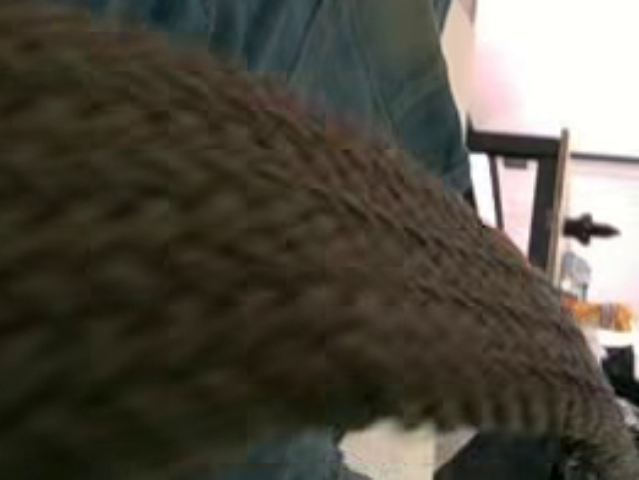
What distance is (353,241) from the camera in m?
0.06

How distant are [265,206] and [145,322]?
1.1 cm

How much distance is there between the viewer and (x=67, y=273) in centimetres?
5.1

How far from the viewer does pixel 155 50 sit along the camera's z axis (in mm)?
63

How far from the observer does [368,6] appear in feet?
1.05

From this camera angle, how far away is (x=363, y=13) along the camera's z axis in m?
0.32

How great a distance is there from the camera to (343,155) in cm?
6.7

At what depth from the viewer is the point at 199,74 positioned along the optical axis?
6.3 centimetres

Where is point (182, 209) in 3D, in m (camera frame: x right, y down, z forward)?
(-0.008, -0.002, 0.056)

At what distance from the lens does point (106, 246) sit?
0.173 ft

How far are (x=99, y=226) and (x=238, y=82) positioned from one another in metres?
0.02

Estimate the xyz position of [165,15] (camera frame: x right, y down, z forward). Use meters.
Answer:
(-0.030, -0.044, 0.189)

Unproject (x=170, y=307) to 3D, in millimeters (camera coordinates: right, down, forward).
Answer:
(-8, 3, 53)

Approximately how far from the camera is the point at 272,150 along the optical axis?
63 millimetres
